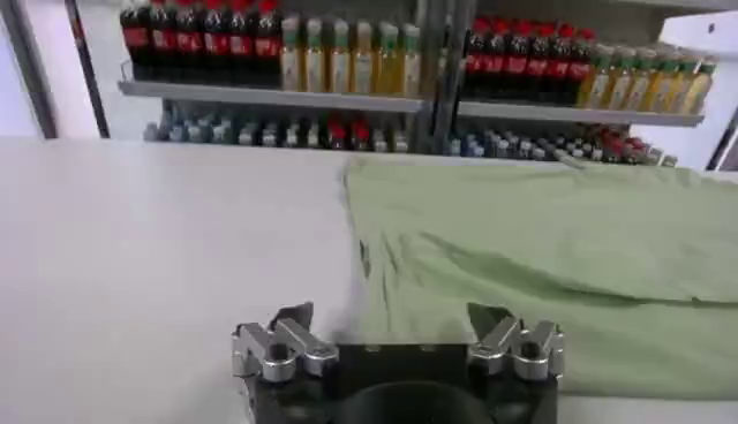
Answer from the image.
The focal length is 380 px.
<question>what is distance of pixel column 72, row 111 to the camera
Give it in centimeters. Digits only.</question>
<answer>170.9</answer>
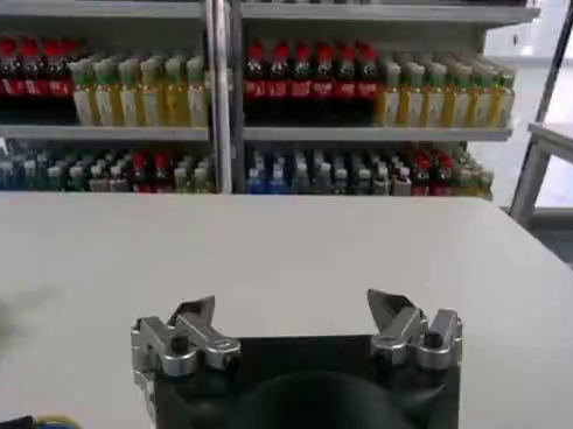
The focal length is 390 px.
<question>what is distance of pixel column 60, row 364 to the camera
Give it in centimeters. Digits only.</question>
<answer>29.5</answer>
